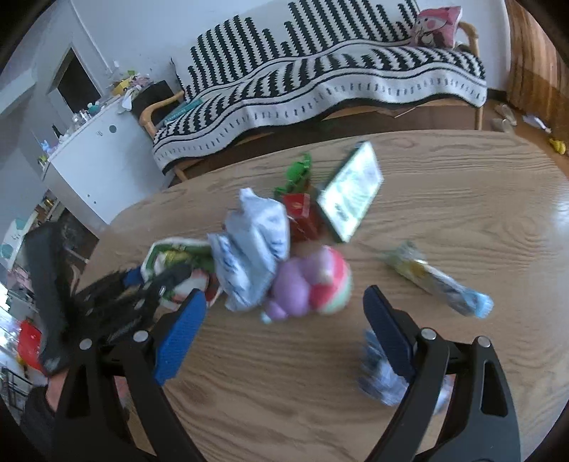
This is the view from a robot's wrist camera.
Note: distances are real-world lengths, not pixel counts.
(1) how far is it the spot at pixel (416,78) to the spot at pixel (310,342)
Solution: ~86.3 centimetres
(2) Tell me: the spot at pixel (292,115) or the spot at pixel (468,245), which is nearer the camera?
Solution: the spot at pixel (468,245)
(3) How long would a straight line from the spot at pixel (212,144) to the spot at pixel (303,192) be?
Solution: ~77.3 centimetres
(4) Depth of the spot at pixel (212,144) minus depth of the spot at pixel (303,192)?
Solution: ~60.1 centimetres
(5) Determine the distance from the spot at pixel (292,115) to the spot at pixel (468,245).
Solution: ~75.1 centimetres
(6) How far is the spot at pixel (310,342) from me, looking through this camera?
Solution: ~16.7 centimetres
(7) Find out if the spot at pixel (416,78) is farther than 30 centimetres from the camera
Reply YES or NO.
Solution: YES
